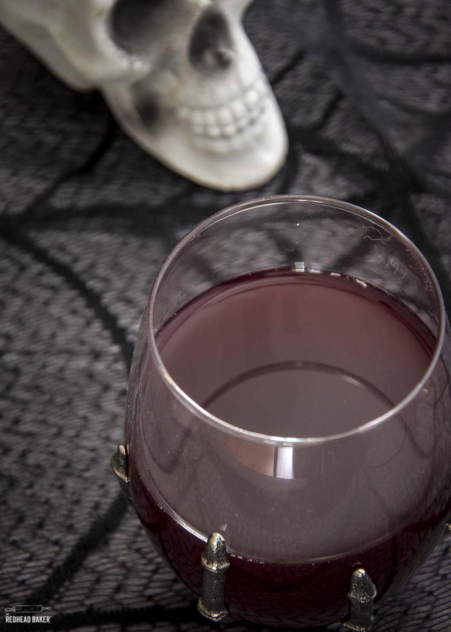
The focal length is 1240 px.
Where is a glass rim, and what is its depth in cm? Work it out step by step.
Pixel: (265, 436)
Edge pixels: (148, 335), (444, 310)
Span in the image = √((444 - 148)² + (335 - 310)²) = 297 px
True span ≈ 6.8 cm
Depth = focal length × true span / span in the image = 1240 × 6.8 / 297 = 28.4 cm
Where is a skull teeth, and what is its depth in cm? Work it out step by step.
Pixel: (228, 115)
Edge pixels: (183, 126), (266, 102)
Span in the image = √((266 - 183)² + (126 - 102)²) = 86 px
True span ≈ 3.0 cm
Depth = focal length × true span / span in the image = 1240 × 3.0 / 86 = 43.3 cm
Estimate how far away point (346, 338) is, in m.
0.330
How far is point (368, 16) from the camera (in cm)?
47.7
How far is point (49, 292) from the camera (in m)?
0.406
